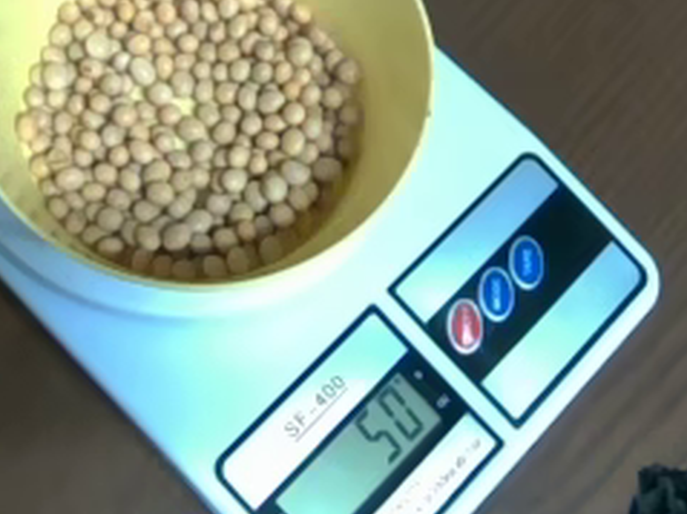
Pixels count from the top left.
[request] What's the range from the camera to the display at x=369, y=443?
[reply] 27.6 cm.
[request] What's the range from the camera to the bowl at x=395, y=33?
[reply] 25.5 cm.
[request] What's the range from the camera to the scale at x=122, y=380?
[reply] 26.3 cm.
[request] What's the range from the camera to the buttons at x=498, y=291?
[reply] 29.9 cm.
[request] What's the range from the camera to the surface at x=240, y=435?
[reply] 26.6 cm.
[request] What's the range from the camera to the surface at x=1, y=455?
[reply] 26.9 cm.
